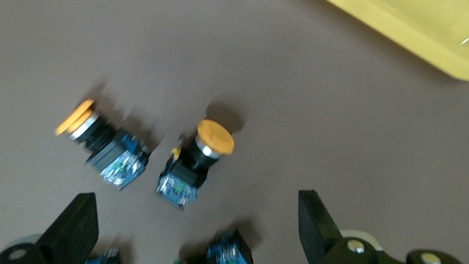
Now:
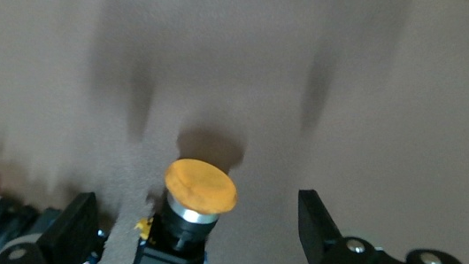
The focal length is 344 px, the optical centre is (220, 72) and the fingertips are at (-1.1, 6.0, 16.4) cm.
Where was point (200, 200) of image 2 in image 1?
[215, 143]
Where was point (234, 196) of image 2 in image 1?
[233, 147]
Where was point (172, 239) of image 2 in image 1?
[192, 162]
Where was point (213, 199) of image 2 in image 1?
[222, 145]
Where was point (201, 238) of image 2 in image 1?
[208, 166]
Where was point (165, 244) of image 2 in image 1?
[188, 163]
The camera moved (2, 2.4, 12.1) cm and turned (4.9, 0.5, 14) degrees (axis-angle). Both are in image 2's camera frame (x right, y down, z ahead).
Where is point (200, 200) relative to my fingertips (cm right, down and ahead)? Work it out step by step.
Match in image 1: (215, 143)
Lens distortion: small
With the camera's turn undone = (215, 143) rotated by (-4.9, -0.5, -14) degrees = (233, 173)
Parallax in x = 233 − 200 = 33 px
Pixels from centre = 233 − 220 = 13 px
Depth = (focal length × move right − pixels from centre × move ahead) / parallax = (344 × 2 − 13 × 12.1) / 33 = (688 − 157.3) / 33 = 530.7 / 33 = 16.1 cm
Right of the camera = (x − centre x) × depth / focal length = (200 − 220) × 16.1 / 344 = -0.9 cm
Down from the camera = (y − centre y) × depth / focal length = (200 − 72) × 16.1 / 344 = 6.0 cm
From the fingertips = (right, down, depth) − fingertips = (-0.9, 6.0, 16.1) − (-1.1, 6.0, 16.4) = (0.2, 0.0, -0.3) cm
Is that point where the fingertips would close? yes
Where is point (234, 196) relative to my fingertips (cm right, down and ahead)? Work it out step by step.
Match in image 1: (233, 147)
Lens distortion: small
With the camera's turn undone = (233, 147) rotated by (-4.9, -0.5, -14) degrees = (252, 173)
Parallax in y = 173 − 196 = -23 px
Pixels from centre = 173 − 72 = 101 px
Depth = (focal length × move down − pixels from centre × move ahead) / parallax = (344 × 2.4 − 101 × 12.1) / (-23) = (825.6 − 1222.1) / (-23) = -396.5 / (-23) = 17.2 cm
Right of the camera = (x − centre x) × depth / focal length = (234 − 220) × 17.2 / 344 = 0.7 cm
Down from the camera = (y − centre y) × depth / focal length = (196 − 72) × 17.2 / 344 = 6.2 cm
From the fingertips = (right, down, depth) − fingertips = (0.7, 6.2, 17.2) − (-1.1, 6.0, 16.4) = (1.8, 0.2, 0.8) cm
Is that point where the fingertips would close? maybe
